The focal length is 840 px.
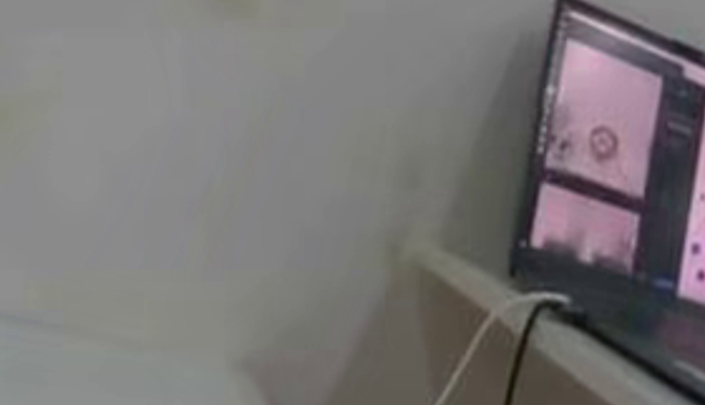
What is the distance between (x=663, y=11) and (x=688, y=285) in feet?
0.88

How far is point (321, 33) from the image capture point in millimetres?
721

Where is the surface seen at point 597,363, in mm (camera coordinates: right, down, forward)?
(153, 101, 525)

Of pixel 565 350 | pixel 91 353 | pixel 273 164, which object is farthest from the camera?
pixel 273 164

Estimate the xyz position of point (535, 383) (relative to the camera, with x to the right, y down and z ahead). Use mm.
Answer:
(166, 166, 760)

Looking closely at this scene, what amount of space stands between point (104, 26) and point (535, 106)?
37.5 cm

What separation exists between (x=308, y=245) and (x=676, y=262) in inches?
13.37

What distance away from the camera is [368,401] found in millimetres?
815

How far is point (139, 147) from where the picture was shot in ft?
2.25

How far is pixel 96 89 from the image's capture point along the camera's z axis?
666 millimetres

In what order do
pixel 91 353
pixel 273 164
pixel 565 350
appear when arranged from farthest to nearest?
pixel 273 164, pixel 91 353, pixel 565 350

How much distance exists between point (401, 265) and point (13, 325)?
0.35 metres

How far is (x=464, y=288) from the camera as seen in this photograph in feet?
2.22

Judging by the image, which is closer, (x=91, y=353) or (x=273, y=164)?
(x=91, y=353)

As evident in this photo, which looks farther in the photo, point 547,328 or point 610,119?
point 610,119

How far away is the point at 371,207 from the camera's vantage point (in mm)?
772

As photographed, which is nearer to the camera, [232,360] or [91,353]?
[91,353]

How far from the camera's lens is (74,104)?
26.05 inches

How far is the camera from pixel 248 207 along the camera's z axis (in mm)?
730

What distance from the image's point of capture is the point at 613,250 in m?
0.75

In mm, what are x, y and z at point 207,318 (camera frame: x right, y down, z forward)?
(-130, 104, 739)

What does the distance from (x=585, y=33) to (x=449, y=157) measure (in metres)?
0.16

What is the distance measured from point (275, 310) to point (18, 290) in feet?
0.73
